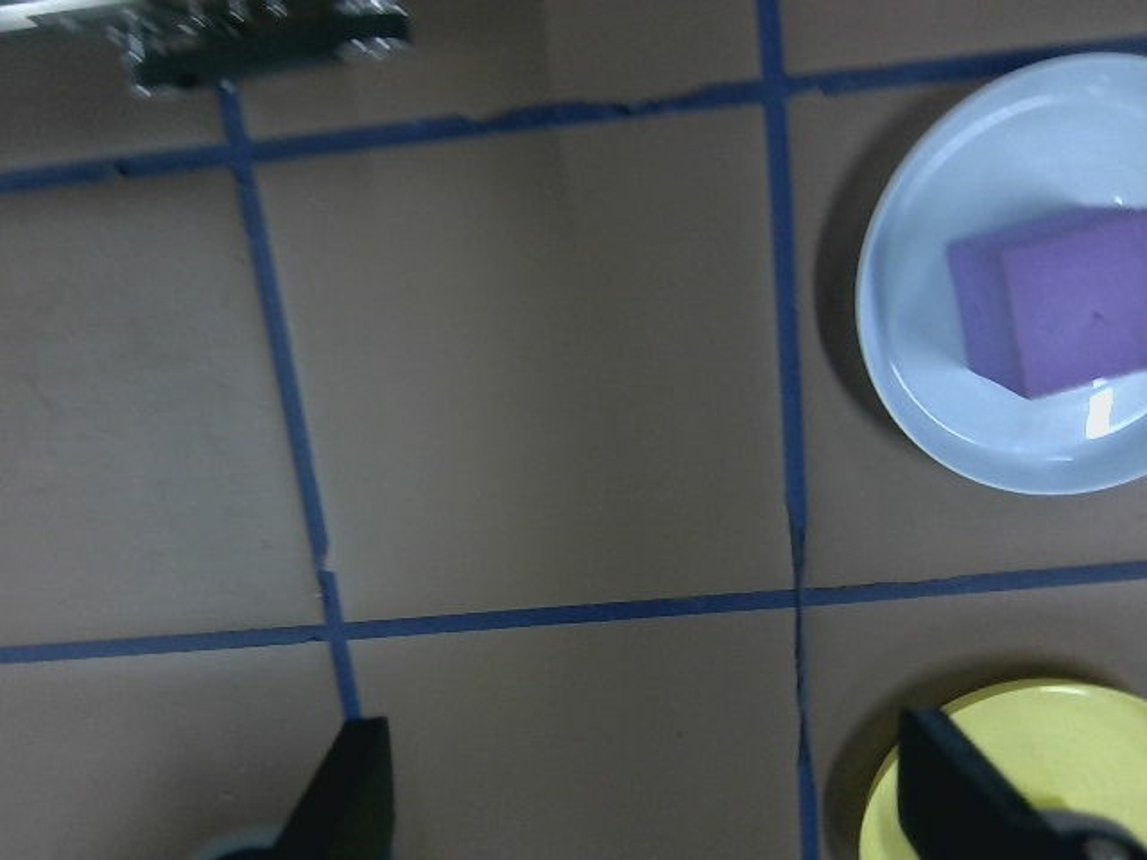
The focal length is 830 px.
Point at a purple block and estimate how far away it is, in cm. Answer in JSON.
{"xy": [1049, 287], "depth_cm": 33.3}
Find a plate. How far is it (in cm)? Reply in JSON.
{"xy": [1049, 138], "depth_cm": 36.0}
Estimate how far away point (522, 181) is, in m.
0.38
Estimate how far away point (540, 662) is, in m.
0.44
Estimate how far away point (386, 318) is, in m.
0.39
